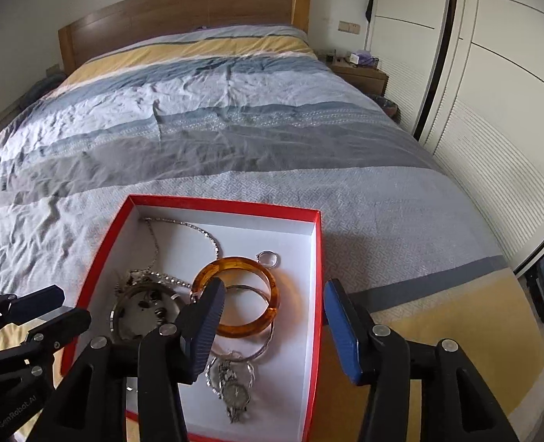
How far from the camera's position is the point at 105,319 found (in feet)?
0.588

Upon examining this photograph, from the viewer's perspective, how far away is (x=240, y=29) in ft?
3.464

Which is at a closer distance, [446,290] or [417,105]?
[446,290]

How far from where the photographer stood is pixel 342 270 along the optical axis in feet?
0.726

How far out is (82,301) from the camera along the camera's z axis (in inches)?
6.26

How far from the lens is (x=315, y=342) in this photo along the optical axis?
0.156m

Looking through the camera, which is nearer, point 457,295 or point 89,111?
point 457,295

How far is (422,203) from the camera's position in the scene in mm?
289

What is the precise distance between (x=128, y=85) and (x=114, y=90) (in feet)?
0.190

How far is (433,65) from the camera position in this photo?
84.2 centimetres

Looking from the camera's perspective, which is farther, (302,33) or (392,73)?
(392,73)

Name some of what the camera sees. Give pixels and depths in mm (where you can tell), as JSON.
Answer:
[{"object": "wooden headboard", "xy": [190, 10]}, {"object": "silver chain necklace", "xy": [217, 248]}, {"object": "amber bangle", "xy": [265, 284]}, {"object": "thin silver hoop", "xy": [265, 343]}, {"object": "striped duvet", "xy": [230, 131], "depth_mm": 394}, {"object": "bedside table", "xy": [359, 72], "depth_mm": 1256}]

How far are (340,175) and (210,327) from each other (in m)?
0.280

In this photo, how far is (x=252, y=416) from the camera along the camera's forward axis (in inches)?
5.55

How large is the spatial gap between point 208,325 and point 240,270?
139 mm

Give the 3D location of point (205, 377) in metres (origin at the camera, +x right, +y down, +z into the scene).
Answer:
(-0.054, 0.126, 0.159)

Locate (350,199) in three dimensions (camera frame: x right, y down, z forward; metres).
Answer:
(0.096, -0.026, 0.285)

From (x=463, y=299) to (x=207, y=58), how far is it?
3.831 ft
